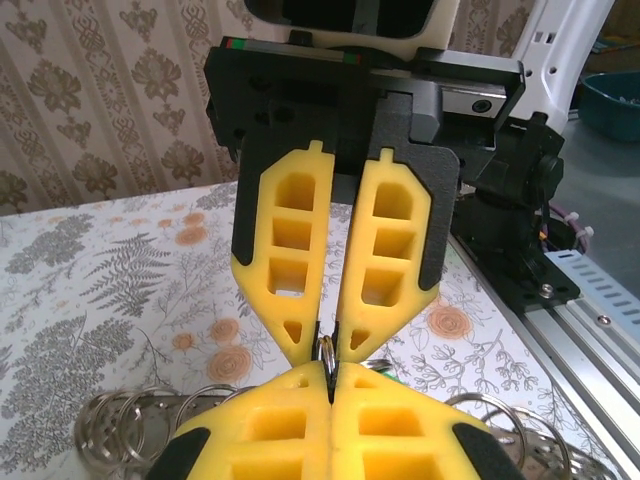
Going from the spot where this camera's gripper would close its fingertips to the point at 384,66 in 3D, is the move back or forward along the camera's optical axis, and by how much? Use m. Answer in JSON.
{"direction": "forward", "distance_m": 0.025}

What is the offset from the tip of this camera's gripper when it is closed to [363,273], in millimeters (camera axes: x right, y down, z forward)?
(9, -25, 12)

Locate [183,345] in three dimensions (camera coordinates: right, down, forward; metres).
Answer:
(-0.130, 0.097, 0.360)

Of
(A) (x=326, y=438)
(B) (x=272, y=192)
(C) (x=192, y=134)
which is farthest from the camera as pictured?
(C) (x=192, y=134)

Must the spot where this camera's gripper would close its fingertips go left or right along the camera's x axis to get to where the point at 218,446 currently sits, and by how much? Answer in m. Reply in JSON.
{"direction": "left", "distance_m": 0.018}

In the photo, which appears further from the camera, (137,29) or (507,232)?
(137,29)

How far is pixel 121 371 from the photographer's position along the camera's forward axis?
0.341 meters

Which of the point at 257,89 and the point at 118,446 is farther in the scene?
the point at 118,446

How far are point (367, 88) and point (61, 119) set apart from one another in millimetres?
622

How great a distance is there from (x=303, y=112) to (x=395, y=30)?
0.106ft

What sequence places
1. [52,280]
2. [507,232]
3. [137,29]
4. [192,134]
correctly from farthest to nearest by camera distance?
[192,134] → [137,29] → [52,280] → [507,232]

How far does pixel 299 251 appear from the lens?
10.6 cm

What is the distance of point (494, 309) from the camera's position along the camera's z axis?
0.368m

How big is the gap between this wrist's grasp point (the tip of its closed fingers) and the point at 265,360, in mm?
263

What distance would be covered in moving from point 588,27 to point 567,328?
25.4 cm

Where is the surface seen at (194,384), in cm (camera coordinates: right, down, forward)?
(-10.8, 12.1, 32.6)

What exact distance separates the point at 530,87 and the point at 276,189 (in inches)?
12.32

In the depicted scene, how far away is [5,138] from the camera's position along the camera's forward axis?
1.875 feet

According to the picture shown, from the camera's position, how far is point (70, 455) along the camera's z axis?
0.935ft

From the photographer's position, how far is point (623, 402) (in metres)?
0.288

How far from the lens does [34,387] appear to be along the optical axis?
0.334 metres

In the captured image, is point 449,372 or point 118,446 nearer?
point 118,446

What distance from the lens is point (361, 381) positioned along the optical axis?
8.1 cm

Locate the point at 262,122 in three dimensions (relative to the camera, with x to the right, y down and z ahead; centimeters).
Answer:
(-2.0, -3.9, 12.8)

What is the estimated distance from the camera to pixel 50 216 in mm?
568

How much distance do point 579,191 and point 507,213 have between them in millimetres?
217
